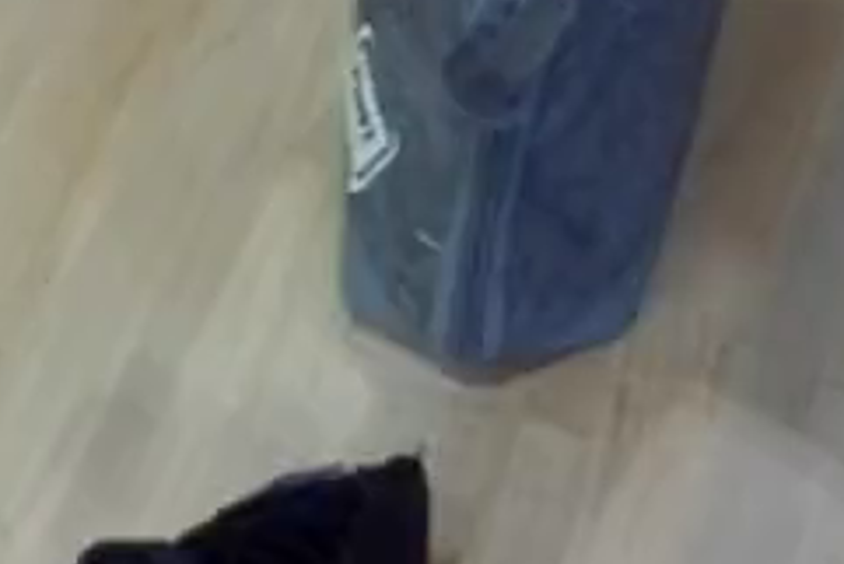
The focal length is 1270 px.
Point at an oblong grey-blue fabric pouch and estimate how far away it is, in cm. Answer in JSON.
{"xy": [530, 68], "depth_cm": 25.9}
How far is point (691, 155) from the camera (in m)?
0.345
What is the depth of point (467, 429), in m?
0.326
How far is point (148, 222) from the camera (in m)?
0.364
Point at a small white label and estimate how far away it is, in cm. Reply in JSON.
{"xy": [376, 141], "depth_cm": 30.4}
